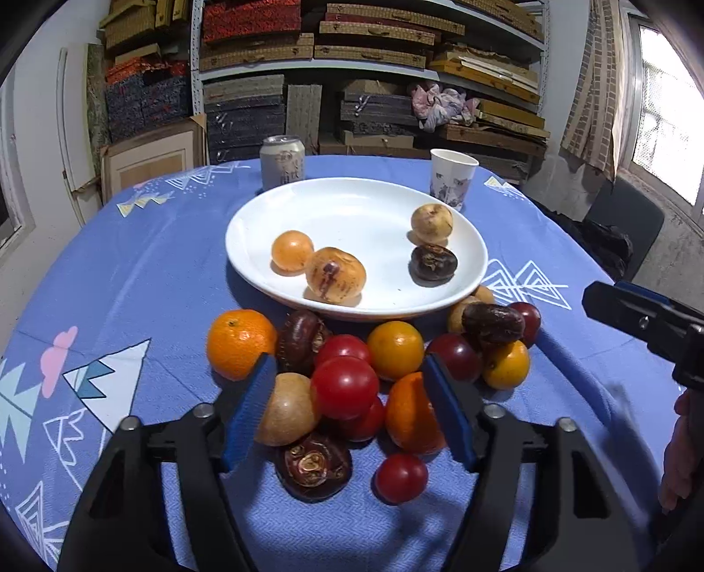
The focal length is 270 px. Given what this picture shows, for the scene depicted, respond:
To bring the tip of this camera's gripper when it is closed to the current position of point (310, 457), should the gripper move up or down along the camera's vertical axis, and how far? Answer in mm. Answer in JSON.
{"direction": "down", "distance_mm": 47}

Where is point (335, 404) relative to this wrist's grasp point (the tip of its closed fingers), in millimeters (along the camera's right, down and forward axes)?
(-5, 14, -22)

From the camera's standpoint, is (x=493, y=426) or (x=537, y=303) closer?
(x=493, y=426)

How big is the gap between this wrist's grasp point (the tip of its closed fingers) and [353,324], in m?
0.075

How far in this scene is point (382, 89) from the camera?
3.504 ft

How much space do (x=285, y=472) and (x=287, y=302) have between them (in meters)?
0.106

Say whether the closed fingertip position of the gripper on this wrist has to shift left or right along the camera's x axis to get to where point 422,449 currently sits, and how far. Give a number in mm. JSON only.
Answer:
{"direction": "right", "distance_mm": 38}

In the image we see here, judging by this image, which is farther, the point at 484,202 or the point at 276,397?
the point at 484,202

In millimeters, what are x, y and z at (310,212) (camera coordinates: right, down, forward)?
(-45, -94, 319)

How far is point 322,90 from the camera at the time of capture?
1.078 m

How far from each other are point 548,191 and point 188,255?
1.828 m

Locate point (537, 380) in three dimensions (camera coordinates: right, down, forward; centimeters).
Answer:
(15.1, 7.2, 16.8)

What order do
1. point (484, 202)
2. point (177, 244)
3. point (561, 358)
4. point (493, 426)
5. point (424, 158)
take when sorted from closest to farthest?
point (493, 426) < point (561, 358) < point (177, 244) < point (484, 202) < point (424, 158)

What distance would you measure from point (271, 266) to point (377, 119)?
1.210 metres

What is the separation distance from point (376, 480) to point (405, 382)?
55 millimetres

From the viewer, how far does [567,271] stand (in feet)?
0.926

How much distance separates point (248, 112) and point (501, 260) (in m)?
1.266

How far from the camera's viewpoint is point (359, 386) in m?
0.112

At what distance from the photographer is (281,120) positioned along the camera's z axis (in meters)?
1.081

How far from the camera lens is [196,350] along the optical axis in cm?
17.8

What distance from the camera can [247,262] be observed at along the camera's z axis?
8.50 inches

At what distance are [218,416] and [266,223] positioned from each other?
24.6cm

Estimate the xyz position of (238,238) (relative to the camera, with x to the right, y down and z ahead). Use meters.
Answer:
(-0.102, -0.049, 0.236)

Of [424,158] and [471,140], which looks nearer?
[471,140]

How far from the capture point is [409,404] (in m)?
0.122

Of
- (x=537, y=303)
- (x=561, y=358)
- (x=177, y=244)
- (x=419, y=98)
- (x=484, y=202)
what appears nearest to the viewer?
(x=561, y=358)

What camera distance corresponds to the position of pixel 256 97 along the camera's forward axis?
3.196ft
